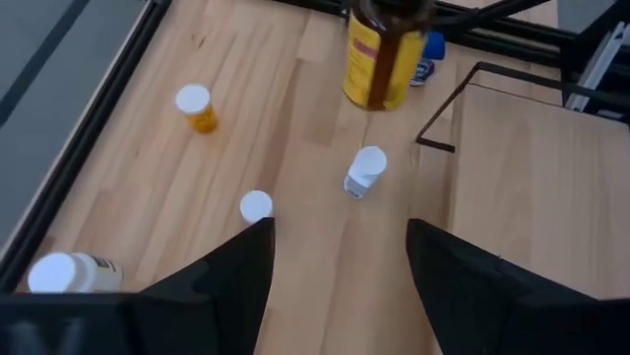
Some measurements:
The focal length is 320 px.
If the small white bottle at pixel (368,167) tows the white cap at pixel (257,203) behind it, which way is the pair heading in the image, right or left? Answer: right
Which direction, right or left, should a viewer glance to move from the white cap at pixel (257,203) over to the small white bottle at pixel (368,167) in this picture? Answer: right
